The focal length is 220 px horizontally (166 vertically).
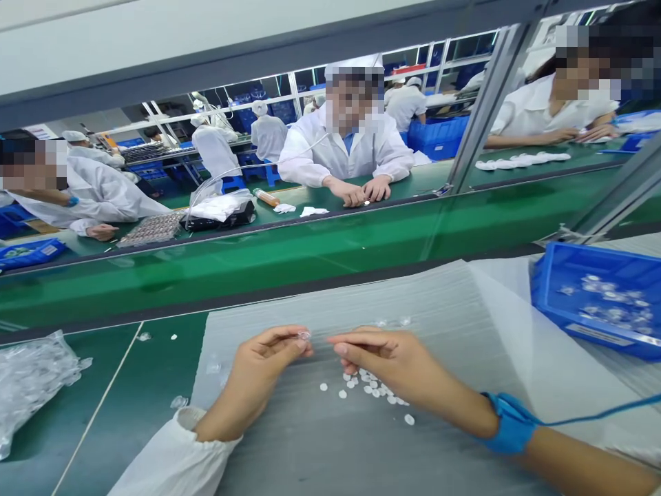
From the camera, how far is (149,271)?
3.090 ft

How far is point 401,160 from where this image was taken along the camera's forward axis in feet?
2.909

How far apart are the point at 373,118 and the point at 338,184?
21.68 inches

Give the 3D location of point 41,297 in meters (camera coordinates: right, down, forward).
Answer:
(-1.343, 0.308, 0.809)

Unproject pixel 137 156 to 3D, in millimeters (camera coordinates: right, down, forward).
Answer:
(-2685, -1704, 2627)

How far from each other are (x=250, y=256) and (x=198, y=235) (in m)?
0.220

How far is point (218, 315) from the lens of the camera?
40.3 centimetres

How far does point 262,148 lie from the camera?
106.57 inches

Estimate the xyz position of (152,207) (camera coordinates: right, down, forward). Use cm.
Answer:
(-92.6, -28.4, 99.2)

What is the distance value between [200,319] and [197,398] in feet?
0.528

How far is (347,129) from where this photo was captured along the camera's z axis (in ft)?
3.043

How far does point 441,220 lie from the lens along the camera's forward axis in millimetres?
877

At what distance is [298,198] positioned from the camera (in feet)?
2.882

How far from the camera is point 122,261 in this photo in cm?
98.5

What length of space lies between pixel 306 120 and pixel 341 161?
0.256m

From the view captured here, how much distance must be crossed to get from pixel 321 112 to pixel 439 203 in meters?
0.659

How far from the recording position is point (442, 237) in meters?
0.925
